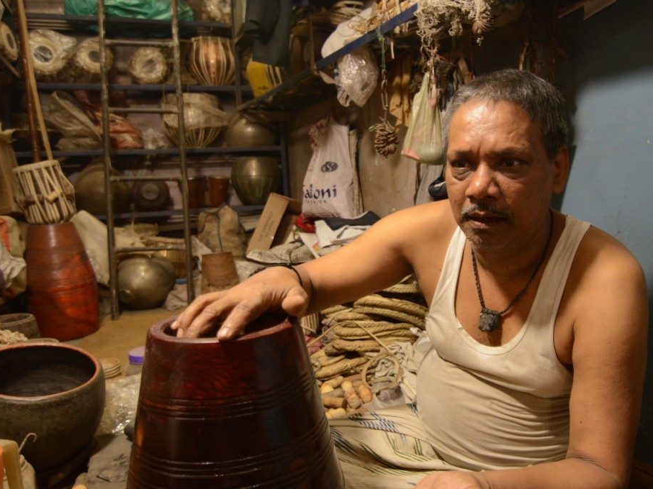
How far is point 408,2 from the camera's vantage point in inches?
98.7

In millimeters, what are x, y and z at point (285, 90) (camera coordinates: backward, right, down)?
(-4475, -364, -1368)

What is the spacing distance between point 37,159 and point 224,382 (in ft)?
15.3

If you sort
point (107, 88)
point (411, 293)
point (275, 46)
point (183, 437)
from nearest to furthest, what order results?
1. point (183, 437)
2. point (411, 293)
3. point (275, 46)
4. point (107, 88)

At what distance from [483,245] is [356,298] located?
508 mm

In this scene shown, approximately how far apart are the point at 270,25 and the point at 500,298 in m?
2.94

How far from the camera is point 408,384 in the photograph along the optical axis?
241 centimetres

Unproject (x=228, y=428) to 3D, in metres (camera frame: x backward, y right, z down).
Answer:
(-0.85, -0.16, 0.31)

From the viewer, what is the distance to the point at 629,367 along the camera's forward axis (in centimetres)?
110

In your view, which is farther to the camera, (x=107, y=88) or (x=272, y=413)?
(x=107, y=88)

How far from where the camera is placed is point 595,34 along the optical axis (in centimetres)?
195

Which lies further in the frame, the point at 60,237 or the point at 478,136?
the point at 60,237

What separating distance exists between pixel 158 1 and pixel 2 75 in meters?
1.85

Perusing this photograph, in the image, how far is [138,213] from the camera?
5.65 m

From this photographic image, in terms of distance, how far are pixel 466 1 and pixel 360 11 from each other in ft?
4.83

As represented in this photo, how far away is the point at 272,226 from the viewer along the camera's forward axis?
539 cm

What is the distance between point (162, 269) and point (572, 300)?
441 cm

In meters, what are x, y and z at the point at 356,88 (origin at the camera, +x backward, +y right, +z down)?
(-3.19, 0.19, -0.99)

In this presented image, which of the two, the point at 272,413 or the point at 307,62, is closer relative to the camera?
the point at 272,413

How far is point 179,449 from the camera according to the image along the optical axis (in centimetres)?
85

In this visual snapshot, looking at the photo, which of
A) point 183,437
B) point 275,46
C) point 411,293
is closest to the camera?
point 183,437

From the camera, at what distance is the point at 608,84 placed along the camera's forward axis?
75.0 inches

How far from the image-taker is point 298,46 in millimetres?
4309
